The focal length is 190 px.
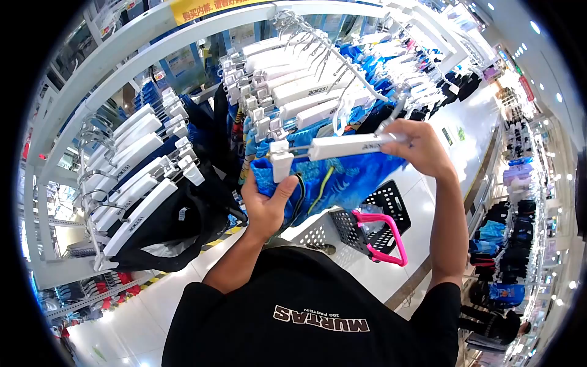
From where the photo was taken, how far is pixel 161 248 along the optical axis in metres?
0.337

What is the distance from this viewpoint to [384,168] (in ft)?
1.245

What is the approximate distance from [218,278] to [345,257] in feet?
5.115

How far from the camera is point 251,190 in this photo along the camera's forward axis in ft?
0.852

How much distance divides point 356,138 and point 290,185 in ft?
0.362

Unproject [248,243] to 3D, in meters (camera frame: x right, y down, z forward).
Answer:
(-0.095, 0.079, 0.295)

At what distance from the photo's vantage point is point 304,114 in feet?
0.810

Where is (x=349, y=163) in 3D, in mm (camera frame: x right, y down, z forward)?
(73, -54, 301)

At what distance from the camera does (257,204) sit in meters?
0.264

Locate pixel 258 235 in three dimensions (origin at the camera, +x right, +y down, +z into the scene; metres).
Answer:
(-0.074, 0.062, 0.285)

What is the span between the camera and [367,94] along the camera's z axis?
0.295m

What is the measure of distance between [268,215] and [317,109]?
172 mm

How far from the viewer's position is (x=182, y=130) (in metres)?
0.249

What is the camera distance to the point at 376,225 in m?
1.565

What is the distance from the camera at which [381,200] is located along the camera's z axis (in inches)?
59.18

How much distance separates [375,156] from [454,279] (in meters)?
0.302

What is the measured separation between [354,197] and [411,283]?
2228mm

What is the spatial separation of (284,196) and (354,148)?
0.119 metres
